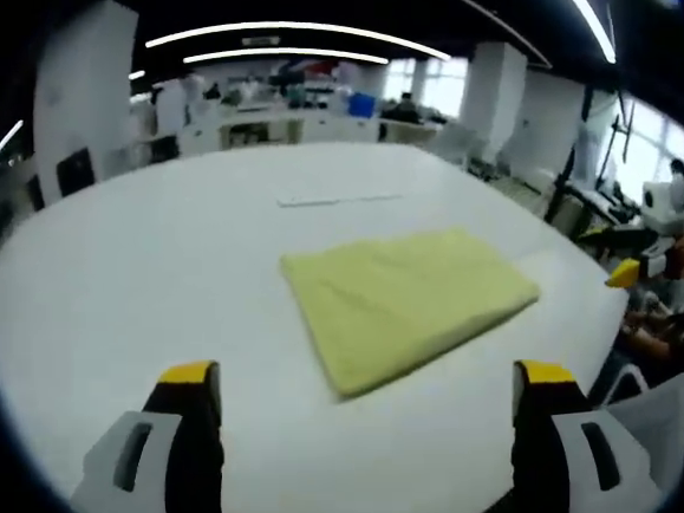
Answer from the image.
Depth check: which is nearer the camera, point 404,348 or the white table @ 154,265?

point 404,348

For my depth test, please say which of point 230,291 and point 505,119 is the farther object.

point 505,119

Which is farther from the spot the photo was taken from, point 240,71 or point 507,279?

point 240,71

